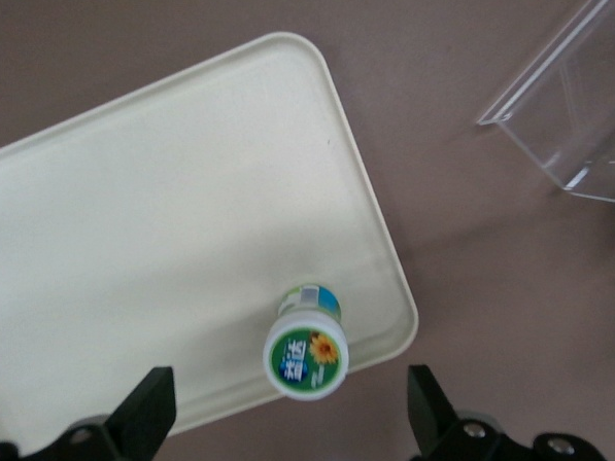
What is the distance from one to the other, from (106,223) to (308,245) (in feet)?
0.543

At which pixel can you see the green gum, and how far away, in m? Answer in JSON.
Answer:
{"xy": [305, 354], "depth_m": 0.255}

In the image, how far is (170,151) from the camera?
316 millimetres

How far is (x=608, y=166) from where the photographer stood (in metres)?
0.305

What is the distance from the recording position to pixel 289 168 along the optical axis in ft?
1.032

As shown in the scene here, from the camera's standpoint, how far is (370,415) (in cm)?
34.6

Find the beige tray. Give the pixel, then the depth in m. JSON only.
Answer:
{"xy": [171, 212], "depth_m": 0.323}

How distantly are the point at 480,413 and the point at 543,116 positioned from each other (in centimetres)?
25.5

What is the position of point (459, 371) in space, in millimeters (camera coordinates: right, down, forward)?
(132, 123, 337)

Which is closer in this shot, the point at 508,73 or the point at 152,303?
the point at 508,73

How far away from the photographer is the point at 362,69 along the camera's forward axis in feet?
0.993

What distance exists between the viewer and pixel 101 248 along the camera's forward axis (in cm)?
33.0

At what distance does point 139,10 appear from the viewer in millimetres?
302

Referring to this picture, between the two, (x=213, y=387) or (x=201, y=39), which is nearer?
(x=201, y=39)

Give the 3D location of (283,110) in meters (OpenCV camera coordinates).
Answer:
(-0.018, -0.093, 0.308)

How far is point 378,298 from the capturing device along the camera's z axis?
12.89 inches

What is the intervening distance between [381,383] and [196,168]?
0.239m

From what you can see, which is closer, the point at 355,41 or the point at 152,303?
the point at 355,41

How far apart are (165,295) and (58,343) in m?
0.106
